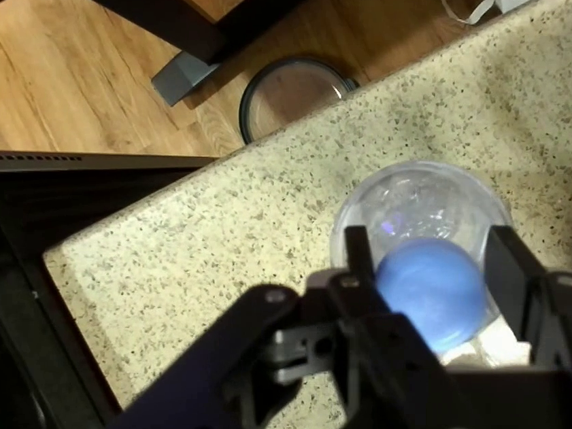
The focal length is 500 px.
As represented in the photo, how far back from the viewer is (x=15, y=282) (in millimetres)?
409

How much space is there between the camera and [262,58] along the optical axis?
1223 mm

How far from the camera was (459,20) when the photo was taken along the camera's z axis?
43.45 inches

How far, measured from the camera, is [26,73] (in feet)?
4.468

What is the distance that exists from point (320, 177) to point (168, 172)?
0.455 m

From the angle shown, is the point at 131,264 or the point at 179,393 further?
the point at 131,264

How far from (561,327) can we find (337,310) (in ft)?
0.157

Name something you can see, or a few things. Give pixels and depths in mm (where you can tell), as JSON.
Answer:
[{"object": "bottle", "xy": [420, 216]}, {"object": "counter", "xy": [210, 254], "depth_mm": 409}]

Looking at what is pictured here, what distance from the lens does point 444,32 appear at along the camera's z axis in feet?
3.709

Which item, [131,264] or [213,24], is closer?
[131,264]

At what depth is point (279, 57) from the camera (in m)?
1.214

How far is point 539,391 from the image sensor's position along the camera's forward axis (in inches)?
3.41

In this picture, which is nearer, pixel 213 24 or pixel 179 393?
pixel 179 393

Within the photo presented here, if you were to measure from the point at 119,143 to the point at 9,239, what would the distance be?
0.945m

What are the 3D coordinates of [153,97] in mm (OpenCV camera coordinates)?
(-327, -293, 1291)

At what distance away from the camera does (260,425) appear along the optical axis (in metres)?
0.110

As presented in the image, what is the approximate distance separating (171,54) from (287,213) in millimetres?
998

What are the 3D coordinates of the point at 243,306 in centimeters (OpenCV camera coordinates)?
(-0.9, 2.1, 11.6)
